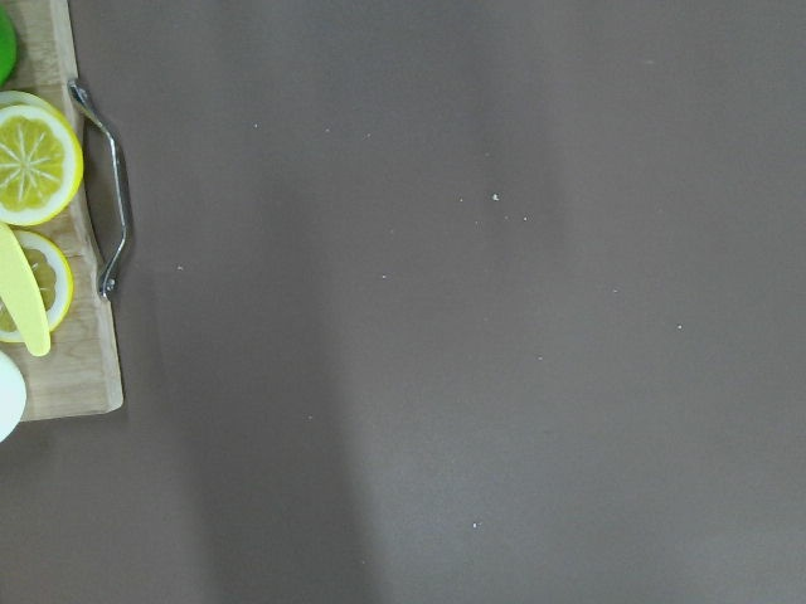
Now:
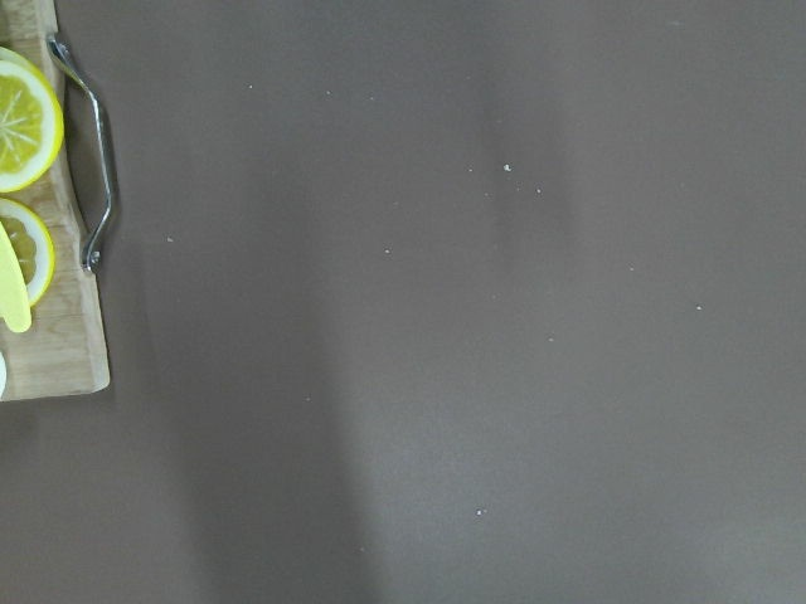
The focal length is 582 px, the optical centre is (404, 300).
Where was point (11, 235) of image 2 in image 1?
[33, 266]
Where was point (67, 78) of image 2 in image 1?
[86, 120]
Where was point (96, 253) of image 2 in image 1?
[111, 281]
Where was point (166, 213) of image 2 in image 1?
[177, 243]
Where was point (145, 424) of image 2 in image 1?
[156, 442]
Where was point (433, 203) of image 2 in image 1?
[427, 230]
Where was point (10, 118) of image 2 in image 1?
[34, 158]
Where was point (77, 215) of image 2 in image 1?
[94, 246]
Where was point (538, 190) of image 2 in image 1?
[525, 217]
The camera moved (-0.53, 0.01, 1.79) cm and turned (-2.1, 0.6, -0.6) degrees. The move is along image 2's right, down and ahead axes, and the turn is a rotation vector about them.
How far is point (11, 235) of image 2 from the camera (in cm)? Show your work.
Same point in image 1: (33, 266)
Lens distortion: small
Without the rotation = (33, 266) rotated by (2.1, -0.6, 0.6) degrees = (24, 240)
Parallax in x = 24 - 11 = 13 px
Pixels from centre = 24 - 404 = -380 px
Depth = (focal length * move right - pixels from centre * move ahead) / parallax = (582 * (-0.53) - (-380) * 1.79) / 13 = (-308.46 - (-680.2)) / 13 = 371.74 / 13 = 28.6 cm
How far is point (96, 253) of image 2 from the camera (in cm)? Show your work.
Same point in image 1: (111, 281)
Lens distortion: small
Without the rotation = (111, 281) rotated by (2.1, -0.6, 0.6) degrees = (103, 256)
Parallax in x = 103 - 96 = 7 px, too small to triangulate
Depth by eye: about 29.6 cm
